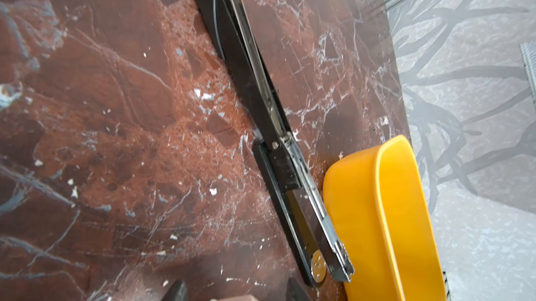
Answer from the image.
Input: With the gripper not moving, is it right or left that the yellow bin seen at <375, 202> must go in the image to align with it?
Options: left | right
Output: left
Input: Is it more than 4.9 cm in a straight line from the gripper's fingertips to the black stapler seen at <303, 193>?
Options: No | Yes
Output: Yes
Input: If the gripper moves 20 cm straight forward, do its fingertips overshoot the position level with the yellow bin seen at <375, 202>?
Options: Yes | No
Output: Yes
